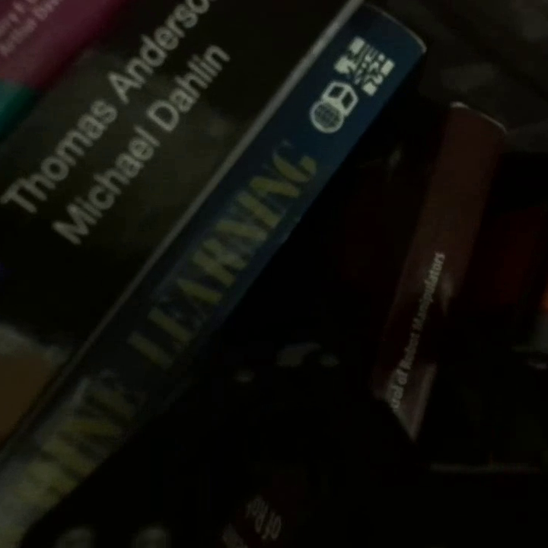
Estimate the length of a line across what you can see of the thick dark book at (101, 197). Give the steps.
Real size: about 3.6 cm
Opposite edges: (19, 125), (161, 250)
Size in the image = sqrt((161 - 19)^2 + (250 - 125)^2) = 189 px
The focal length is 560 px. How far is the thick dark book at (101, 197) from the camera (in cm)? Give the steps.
Depth = focal length * real size / size in the image = 560 * 3.6 / 189 = 10.7 cm
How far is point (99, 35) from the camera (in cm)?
11.3
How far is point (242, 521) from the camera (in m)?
0.192
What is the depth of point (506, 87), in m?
0.163
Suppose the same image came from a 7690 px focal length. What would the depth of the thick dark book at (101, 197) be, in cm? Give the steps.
Depth = focal length * real size / size in the image = 7690 * 3.6 / 189 = 146.5 cm
